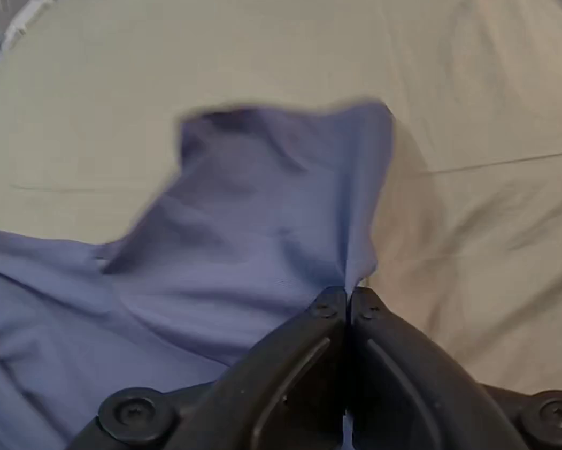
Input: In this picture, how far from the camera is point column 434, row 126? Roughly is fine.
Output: The camera is 18 centimetres from point column 434, row 126.
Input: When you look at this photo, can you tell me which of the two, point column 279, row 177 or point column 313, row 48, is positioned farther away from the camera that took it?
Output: Point column 313, row 48 is further.
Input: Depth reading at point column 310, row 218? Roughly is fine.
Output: Close to 16 centimetres.
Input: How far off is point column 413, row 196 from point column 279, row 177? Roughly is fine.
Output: About 8 centimetres.
